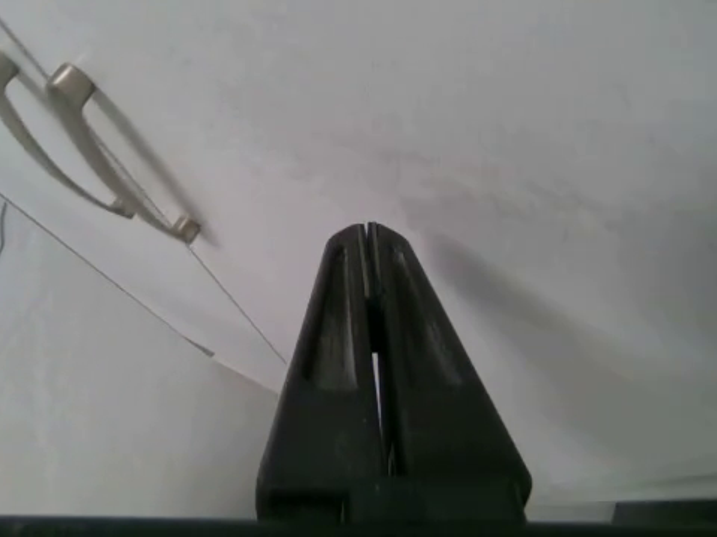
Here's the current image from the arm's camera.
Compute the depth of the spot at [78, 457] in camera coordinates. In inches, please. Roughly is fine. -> around 35 inches
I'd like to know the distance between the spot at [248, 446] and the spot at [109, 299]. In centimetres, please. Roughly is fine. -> around 47 centimetres
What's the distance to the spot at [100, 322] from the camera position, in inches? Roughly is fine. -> around 40 inches
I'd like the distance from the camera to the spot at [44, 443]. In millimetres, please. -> around 904 millimetres
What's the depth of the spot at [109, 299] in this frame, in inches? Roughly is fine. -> around 41 inches
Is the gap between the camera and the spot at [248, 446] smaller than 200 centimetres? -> yes
